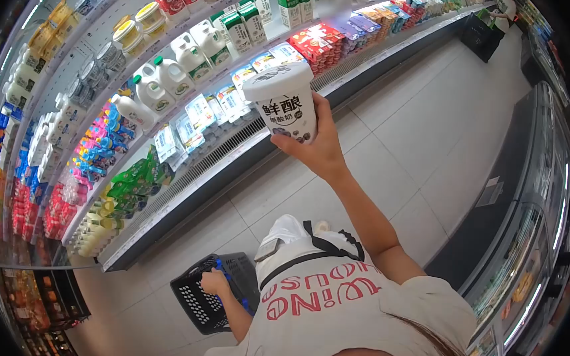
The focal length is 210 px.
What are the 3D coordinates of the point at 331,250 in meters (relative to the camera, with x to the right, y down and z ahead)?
(0.104, 0.162, 0.435)

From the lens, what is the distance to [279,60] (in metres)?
0.985

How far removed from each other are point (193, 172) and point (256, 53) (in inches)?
29.67

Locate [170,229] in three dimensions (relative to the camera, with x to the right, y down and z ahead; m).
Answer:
(-0.847, 0.387, 1.311)

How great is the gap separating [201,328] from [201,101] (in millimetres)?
1304

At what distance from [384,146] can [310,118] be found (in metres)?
1.481

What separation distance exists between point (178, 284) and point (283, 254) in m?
0.908

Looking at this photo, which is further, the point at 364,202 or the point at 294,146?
the point at 364,202

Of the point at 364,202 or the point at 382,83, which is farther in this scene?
the point at 382,83

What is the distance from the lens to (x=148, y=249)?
1393 mm

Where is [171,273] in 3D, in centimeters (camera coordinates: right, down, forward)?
(-100.8, 86.3, 148.0)

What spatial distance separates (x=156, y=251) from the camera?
1.421 meters

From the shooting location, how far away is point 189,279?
107.4 cm

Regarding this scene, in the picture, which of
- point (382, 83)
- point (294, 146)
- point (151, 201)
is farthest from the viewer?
point (382, 83)

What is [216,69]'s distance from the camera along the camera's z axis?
2.602 feet

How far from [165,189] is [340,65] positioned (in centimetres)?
135.6

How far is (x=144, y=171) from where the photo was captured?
3.141 feet

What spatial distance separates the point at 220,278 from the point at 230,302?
0.093 metres

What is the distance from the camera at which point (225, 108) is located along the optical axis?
104.4 cm

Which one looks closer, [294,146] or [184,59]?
[294,146]

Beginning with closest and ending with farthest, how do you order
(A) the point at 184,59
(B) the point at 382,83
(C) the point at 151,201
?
(A) the point at 184,59 → (C) the point at 151,201 → (B) the point at 382,83

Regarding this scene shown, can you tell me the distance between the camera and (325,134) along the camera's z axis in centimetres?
28.1

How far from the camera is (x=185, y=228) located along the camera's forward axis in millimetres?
1397
